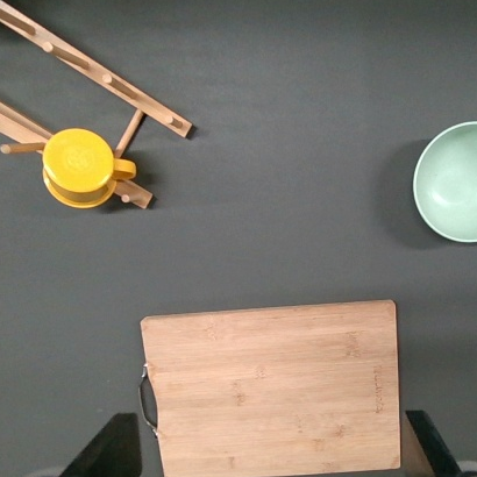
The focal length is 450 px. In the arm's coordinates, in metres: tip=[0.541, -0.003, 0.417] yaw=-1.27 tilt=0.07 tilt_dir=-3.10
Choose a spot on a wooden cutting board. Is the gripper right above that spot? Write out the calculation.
Wooden cutting board: pixel (270, 392)
Going straight down, the gripper lands at: (299, 265)
Error right in the image ≈ -0.042 m
Error up in the image ≈ -0.168 m
Image right, in the arm's axes = (cos(yaw), sin(yaw)) = (cos(-1.27), sin(-1.27)) = (0.296, -0.955)
Image up, in the arm's axes = (-sin(yaw), cos(yaw)) = (0.955, 0.296)
Move = error right · image right + error up · image up = -0.042 · (0.296, -0.955) + (-0.168) · (0.955, 0.296) = (-0.173, -0.010) m
Goal = tip + move = (0.541, -0.003) + (-0.173, -0.010) = (0.368, -0.013) m
Length of the move = √((-0.173)² + (-0.010)²) = 0.173 m
Lined up (within 0.02 m)? 0.173 ≥ 0.02, so no
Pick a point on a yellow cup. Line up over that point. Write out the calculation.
Yellow cup: pixel (82, 171)
Going straight down, the gripper lands at: (299, 265)
Error right in the image ≈ -0.218 m
Error up in the image ≈ 0.118 m
Image right, in the arm's axes = (cos(yaw), sin(yaw)) = (cos(-1.27), sin(-1.27)) = (0.296, -0.955)
Image up, in the arm's axes = (-sin(yaw), cos(yaw)) = (0.955, 0.296)
Move = error right · image right + error up · image up = -0.218 · (0.296, -0.955) + 0.118 · (0.955, 0.296) = (0.048, 0.243) m
Goal = tip + move = (0.541, -0.003) + (0.048, 0.243) = (0.589, 0.240) m
Length of the move = √(0.048² + 0.243²) = 0.248 m
Lined up already (within 0.02 m)? 0.248 ≥ 0.02, so no
